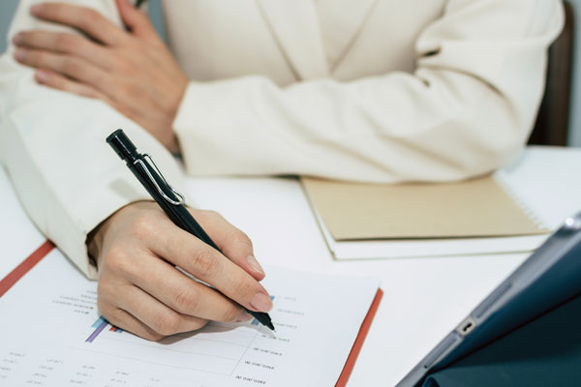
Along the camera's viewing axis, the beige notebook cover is fifty-four centimetres out.
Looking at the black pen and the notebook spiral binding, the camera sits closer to the black pen.
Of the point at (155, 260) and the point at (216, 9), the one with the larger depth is the point at (216, 9).
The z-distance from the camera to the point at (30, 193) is fifty-two centimetres.
